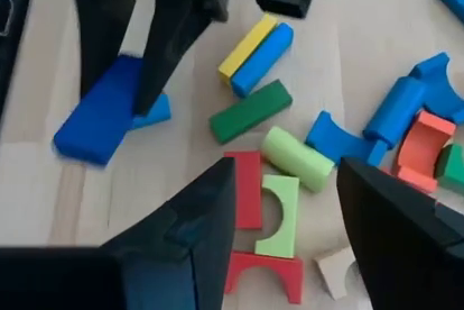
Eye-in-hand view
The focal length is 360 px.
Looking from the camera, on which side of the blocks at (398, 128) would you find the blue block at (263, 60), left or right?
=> Left
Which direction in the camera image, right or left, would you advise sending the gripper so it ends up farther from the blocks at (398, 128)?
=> Left
